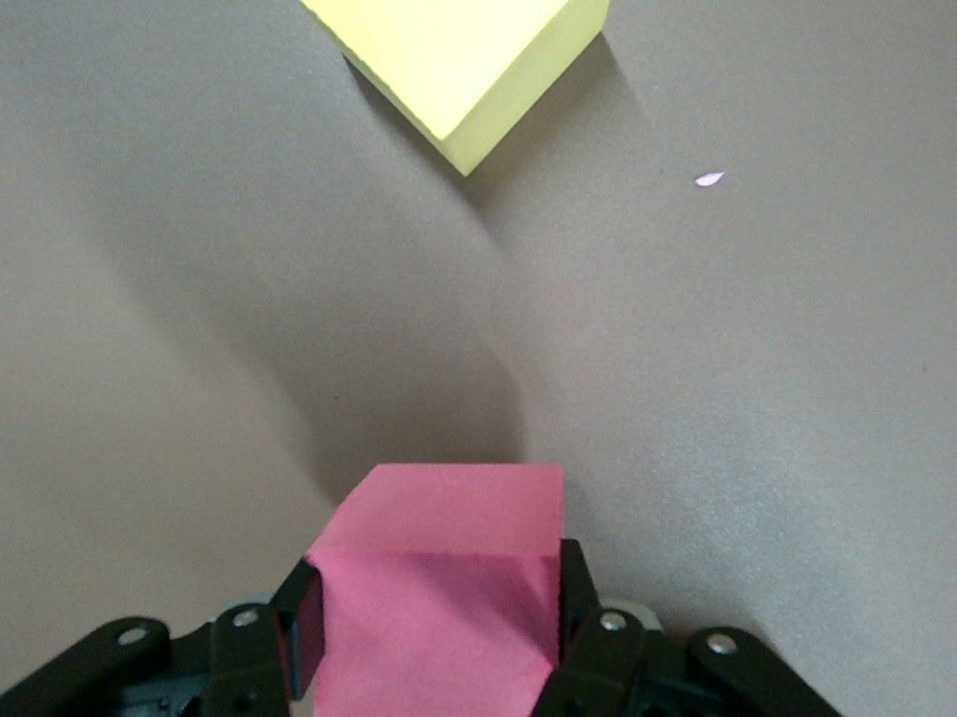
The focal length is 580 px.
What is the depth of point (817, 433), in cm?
20.4
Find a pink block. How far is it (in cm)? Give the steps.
Pixel: (437, 556)
Endpoints: (325, 590), (558, 590)
Apparent size = 558 - 325 = 233 px
Physical size ≈ 5.2 cm
Distance = focal length · physical size / apparent size = 580 · 5.2 / 233 = 12.9 cm
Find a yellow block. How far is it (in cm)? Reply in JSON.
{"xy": [464, 66], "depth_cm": 13.6}
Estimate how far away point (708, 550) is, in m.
0.215
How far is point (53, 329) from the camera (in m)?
0.222
